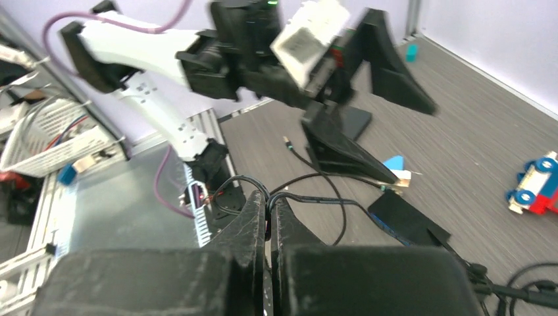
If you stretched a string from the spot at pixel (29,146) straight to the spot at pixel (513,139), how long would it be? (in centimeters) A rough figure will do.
140 cm
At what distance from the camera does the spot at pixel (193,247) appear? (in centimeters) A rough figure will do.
64 cm
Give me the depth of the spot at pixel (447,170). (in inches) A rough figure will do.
24 in
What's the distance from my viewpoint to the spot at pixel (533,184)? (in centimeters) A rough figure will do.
48 cm
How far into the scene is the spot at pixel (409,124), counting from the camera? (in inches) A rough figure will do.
27 in
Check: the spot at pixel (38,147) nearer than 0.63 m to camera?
nope
